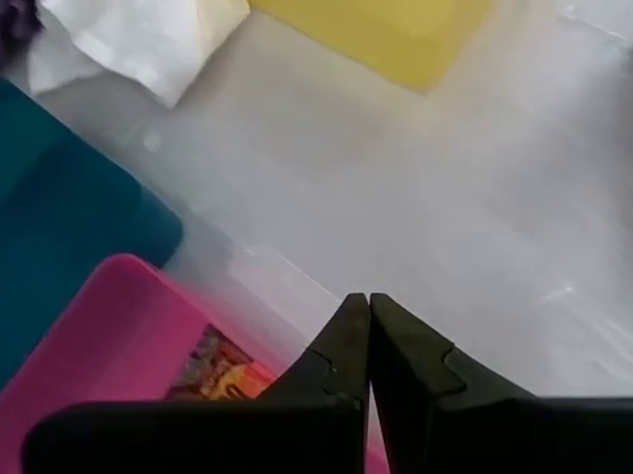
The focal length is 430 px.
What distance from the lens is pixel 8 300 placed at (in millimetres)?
348

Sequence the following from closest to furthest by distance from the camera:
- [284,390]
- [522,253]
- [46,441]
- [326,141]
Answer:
1. [46,441]
2. [284,390]
3. [522,253]
4. [326,141]

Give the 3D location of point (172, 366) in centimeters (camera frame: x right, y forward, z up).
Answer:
(-9.9, 29.8, -8.9)

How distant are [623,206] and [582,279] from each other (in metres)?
0.056

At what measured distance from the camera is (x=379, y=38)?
29.0cm

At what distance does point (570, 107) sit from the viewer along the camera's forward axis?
11.48 inches

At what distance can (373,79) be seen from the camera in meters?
0.332

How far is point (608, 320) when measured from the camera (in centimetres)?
25.0

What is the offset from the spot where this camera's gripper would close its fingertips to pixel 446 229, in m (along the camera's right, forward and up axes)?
(0.073, 0.179, 0.024)

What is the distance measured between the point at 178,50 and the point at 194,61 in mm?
13

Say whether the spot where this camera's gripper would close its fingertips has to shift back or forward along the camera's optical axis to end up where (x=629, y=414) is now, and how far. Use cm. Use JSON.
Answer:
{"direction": "back", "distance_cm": 7.4}

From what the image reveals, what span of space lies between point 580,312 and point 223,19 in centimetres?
33.8

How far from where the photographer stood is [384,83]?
1.078ft

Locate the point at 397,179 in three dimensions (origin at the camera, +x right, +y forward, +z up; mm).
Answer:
(58, 305, 41)

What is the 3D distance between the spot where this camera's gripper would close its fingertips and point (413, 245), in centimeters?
18.9

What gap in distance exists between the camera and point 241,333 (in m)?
0.300

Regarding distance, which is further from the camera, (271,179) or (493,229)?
(271,179)

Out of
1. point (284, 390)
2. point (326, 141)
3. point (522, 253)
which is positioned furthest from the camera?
point (326, 141)

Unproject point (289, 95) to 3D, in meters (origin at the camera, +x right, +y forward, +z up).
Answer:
(-0.021, 0.344, 0.113)

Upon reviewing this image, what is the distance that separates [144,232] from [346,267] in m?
0.133

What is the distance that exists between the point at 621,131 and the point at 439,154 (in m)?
0.120

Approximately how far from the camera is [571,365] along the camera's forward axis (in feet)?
0.814

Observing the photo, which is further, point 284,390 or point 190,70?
point 190,70

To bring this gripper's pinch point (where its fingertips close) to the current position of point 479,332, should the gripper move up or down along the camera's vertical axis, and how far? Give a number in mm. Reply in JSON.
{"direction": "down", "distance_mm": 41}

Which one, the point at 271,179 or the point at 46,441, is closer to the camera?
the point at 46,441

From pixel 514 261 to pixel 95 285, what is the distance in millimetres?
257

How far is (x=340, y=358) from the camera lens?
7.0 centimetres
